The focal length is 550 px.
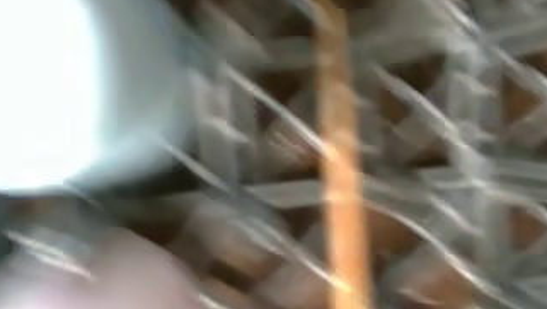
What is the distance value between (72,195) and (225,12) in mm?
95

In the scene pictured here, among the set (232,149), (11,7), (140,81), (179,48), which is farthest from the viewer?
(232,149)

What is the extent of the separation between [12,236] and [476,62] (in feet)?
0.65

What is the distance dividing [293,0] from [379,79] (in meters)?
0.05

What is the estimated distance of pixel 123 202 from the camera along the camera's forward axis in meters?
0.21

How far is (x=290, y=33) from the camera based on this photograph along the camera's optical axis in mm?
222

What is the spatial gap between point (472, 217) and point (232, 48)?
0.12 metres

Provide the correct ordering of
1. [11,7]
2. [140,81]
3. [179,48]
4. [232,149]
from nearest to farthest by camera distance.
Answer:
[11,7], [140,81], [179,48], [232,149]

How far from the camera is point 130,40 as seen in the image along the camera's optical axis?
146 millimetres

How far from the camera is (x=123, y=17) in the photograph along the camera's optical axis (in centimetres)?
14.4

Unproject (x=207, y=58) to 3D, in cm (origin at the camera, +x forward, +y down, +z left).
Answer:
(21.5, -3.7, 2.6)

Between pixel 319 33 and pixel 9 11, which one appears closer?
pixel 9 11

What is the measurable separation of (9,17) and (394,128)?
153 millimetres

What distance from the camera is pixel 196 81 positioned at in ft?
0.70

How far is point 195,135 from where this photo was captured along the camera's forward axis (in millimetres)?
215

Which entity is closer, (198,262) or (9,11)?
(9,11)

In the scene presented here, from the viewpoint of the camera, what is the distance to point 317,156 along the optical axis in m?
0.22

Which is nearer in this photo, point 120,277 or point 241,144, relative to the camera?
point 120,277

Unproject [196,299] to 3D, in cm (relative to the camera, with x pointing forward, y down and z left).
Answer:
(21.4, 5.7, 3.0)

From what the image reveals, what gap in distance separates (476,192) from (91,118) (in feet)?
0.53

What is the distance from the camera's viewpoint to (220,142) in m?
0.22

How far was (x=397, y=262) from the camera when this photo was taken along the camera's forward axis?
0.23 m

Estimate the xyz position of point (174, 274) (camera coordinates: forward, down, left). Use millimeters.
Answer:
(201, 44, 37)
